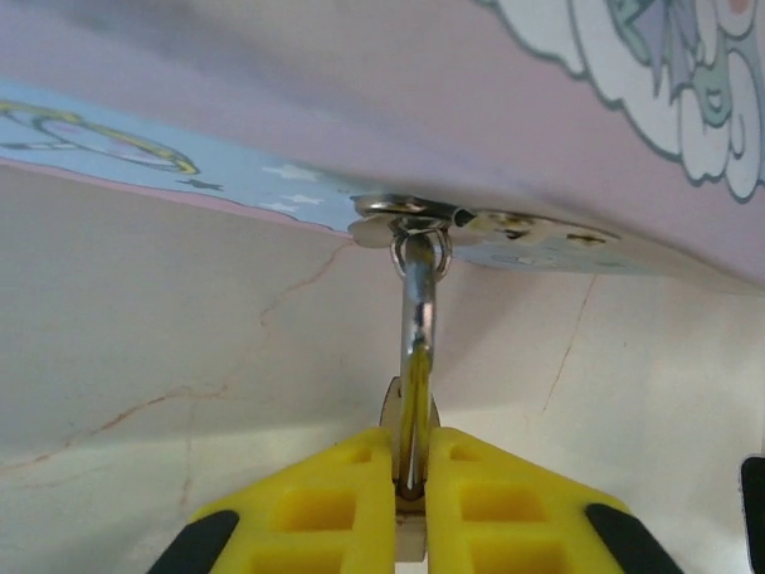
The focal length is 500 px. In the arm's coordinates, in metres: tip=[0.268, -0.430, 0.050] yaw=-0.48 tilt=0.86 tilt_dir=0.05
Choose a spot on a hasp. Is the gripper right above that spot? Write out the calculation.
Hasp: pixel (407, 209)
Where the gripper would land: (325, 419)
Error right in the picture ≈ -0.021 m (measured in the arm's xy plane; from this camera angle, the point appears right of the landing spot)
Error up in the picture ≈ 0.044 m
Picture right, in the arm's axes = (cos(yaw), sin(yaw)) = (cos(-0.48), sin(-0.48)) = (0.887, -0.462)
Picture up, in the arm's axes = (-sin(yaw), cos(yaw)) = (0.462, 0.887)
Move = error right × picture right + error up × picture up = -0.021 × (0.887, -0.462) + 0.044 × (0.462, 0.887) = (0.002, 0.049) m
New position = tip + move = (0.268, -0.430) + (0.002, 0.049) = (0.270, -0.381) m
Distance to move = √(0.002² + 0.049²) = 0.049 m
Lined up (within 0.02 m)? 0.049 ≥ 0.02, so no
